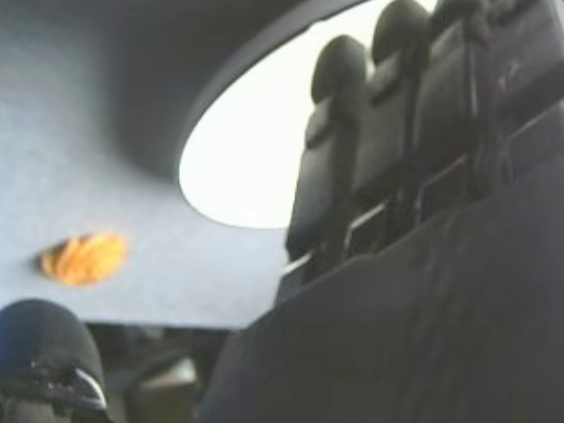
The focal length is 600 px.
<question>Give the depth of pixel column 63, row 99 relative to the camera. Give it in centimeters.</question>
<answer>22.0 cm</answer>
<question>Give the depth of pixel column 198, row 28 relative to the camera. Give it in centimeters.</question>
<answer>20.7 cm</answer>
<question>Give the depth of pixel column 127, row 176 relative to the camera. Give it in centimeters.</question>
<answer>28.6 cm</answer>
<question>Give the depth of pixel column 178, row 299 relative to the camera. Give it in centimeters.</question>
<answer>48.7 cm</answer>
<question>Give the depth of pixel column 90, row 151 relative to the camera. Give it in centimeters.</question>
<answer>25.6 cm</answer>
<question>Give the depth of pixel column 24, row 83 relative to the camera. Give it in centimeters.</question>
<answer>20.6 cm</answer>
